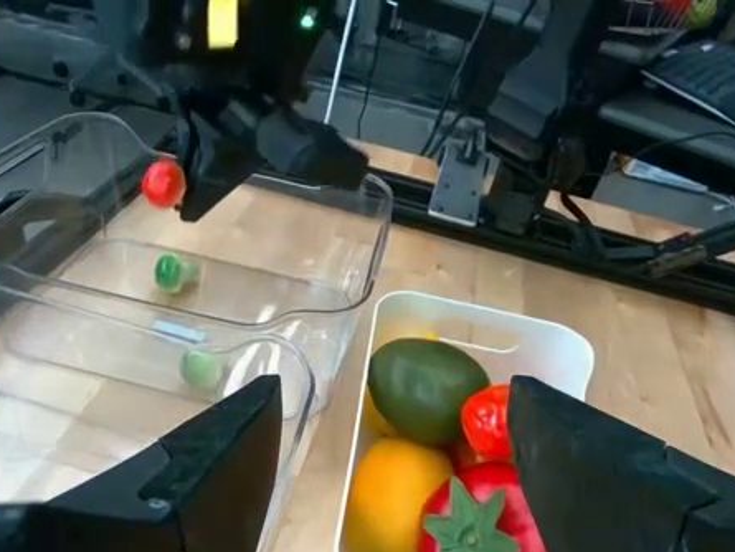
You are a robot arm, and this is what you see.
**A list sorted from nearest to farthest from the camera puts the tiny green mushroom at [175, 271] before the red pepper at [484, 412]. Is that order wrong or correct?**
Wrong

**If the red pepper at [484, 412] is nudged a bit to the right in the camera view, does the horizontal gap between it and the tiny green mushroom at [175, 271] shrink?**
No

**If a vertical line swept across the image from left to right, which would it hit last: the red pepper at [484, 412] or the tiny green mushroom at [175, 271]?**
The red pepper

